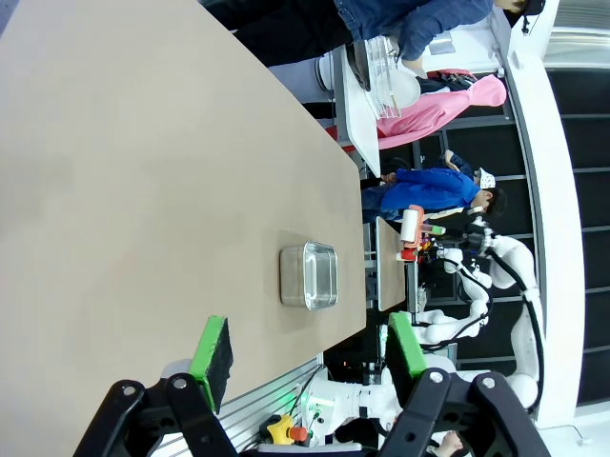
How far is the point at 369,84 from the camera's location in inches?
61.70

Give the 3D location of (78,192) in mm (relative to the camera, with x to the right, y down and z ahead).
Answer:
(-210, -38, 272)

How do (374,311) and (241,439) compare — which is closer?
(241,439)

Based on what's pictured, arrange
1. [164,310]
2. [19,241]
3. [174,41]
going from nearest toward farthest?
[19,241] → [164,310] → [174,41]

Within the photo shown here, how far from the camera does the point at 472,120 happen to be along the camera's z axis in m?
4.560

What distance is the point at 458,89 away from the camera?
202.1 centimetres

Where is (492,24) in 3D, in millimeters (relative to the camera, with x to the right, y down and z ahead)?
(2986, -3340, 4208)

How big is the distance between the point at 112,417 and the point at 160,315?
29.7 centimetres

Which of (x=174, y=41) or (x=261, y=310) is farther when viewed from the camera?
(x=261, y=310)

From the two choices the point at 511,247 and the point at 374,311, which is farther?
the point at 374,311

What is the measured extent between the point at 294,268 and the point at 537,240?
4639mm

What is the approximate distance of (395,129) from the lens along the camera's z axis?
7.126 feet

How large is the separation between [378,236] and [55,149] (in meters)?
2.048

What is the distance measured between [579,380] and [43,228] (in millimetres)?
5174

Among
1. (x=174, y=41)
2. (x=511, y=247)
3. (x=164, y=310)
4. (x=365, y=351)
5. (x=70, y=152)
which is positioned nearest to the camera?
(x=70, y=152)

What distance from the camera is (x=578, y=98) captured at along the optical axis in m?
3.597

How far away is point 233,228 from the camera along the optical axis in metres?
0.510

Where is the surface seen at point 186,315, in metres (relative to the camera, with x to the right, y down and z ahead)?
(-0.144, 0.100, 0.397)

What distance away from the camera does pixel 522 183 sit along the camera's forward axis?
4.190m

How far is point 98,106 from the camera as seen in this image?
292 millimetres

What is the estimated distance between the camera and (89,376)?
0.259 m

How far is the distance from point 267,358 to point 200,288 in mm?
207

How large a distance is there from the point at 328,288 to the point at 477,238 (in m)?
0.593
